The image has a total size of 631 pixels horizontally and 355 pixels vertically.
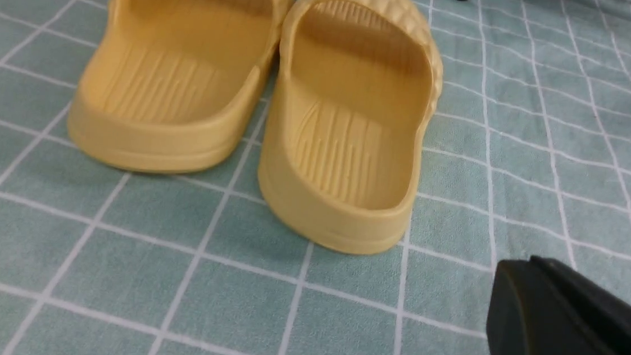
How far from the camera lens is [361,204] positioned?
0.254 metres

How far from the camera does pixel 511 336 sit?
0.327 ft

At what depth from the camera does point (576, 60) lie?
452 millimetres

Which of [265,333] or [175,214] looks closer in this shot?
[265,333]

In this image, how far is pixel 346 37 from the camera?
35.9cm

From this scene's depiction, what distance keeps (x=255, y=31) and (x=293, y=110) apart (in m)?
0.087

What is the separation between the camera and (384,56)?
35.5cm

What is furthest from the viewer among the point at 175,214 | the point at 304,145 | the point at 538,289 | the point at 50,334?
the point at 304,145

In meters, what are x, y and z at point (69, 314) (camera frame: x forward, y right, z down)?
(0.202, -0.096, 0.053)

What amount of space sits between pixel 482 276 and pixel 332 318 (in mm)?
86

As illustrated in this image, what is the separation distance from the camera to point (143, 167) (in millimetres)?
234

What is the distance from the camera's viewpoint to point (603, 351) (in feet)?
0.275

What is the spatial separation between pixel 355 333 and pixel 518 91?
257mm

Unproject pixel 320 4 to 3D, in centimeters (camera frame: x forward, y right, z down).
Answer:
(36.1, 0.4, -12.3)

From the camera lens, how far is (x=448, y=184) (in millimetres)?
300

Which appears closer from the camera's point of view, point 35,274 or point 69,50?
point 35,274

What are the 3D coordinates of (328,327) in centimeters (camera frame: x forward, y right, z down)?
(22.1, 0.6, 6.5)

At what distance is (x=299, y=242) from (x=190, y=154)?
67 mm

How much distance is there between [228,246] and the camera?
0.238 meters

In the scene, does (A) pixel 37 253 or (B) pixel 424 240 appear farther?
(B) pixel 424 240

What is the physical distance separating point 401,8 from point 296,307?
181 millimetres

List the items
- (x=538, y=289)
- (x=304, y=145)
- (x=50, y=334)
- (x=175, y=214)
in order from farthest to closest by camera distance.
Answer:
(x=304, y=145) → (x=175, y=214) → (x=50, y=334) → (x=538, y=289)

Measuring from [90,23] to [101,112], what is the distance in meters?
0.131
